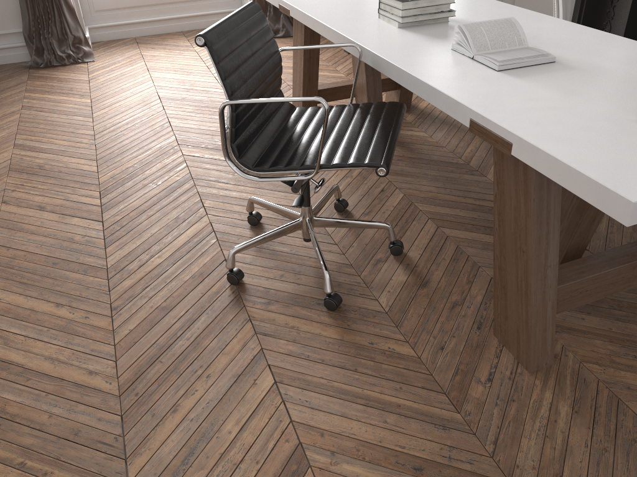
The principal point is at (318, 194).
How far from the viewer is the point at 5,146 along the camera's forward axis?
3177mm

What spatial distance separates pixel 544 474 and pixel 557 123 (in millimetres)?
882

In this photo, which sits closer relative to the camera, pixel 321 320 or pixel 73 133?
pixel 321 320

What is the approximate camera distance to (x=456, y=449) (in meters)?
1.44

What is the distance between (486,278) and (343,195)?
805 millimetres

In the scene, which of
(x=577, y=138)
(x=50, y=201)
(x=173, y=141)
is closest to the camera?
(x=577, y=138)

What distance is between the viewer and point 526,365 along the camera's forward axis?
165 centimetres

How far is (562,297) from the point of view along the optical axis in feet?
5.48

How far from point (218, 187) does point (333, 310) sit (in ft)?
3.44

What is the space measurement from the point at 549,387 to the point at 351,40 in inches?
54.9

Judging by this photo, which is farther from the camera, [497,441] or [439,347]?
[439,347]

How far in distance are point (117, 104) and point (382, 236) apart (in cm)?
230

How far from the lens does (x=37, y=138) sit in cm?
327

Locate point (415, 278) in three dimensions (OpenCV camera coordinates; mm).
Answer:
(362, 315, 2046)

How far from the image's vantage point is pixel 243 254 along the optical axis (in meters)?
2.21

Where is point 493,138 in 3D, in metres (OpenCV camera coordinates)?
(0.46, -0.15, 1.44)

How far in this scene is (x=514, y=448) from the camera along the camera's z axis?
56.8 inches

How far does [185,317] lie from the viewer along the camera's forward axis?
6.26 ft

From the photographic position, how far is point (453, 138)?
3.07 meters

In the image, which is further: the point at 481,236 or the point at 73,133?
the point at 73,133

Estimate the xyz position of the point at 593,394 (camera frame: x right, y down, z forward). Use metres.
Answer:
(0.79, 0.58, 1.58)

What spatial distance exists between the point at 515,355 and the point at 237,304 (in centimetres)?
94

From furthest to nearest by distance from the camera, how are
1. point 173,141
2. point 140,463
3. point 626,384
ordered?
point 173,141
point 626,384
point 140,463
